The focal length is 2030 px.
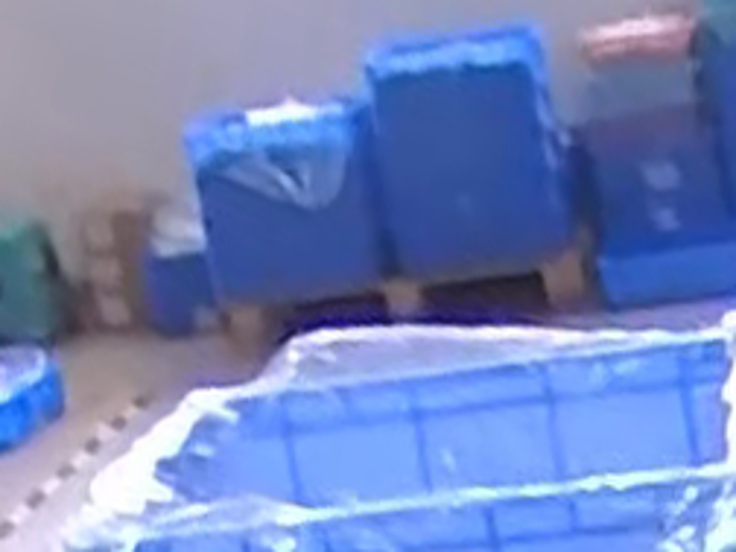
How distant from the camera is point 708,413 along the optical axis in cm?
134.8

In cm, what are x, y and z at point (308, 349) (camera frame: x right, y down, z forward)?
(-4.3, 5.2, 146.1)

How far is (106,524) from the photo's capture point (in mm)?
1190

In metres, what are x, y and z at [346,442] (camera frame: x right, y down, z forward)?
(-0.015, 0.119, 1.458)

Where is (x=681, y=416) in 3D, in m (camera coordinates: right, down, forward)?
(0.212, 0.095, 1.362)

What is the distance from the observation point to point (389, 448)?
1466mm

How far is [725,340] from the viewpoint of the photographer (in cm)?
131.1

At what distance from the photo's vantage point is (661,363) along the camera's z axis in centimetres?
135.9

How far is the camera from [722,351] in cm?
132.1

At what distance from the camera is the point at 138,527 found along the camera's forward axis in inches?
46.36

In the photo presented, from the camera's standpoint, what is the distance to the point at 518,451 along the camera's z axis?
1443mm

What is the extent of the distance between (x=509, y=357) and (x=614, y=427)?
88 millimetres

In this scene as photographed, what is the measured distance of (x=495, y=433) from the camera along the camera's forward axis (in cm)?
143.0
